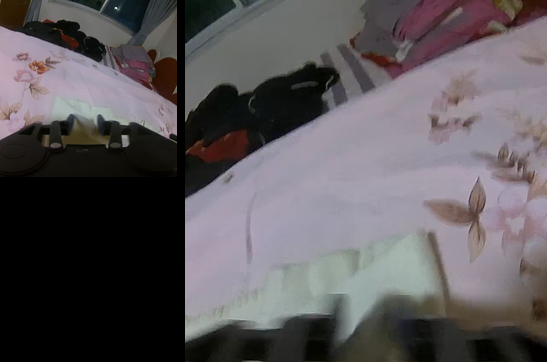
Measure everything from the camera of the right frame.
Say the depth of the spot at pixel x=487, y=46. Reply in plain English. Maybe 0.388 m.
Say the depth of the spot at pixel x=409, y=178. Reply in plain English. Maybe 0.280 m.
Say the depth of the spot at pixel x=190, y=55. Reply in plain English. Maybe 1.550 m.
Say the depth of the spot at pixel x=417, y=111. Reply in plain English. Maybe 0.340 m.
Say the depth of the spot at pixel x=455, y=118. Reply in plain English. Maybe 0.309 m.
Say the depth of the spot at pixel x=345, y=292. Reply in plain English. Maybe 0.214 m.
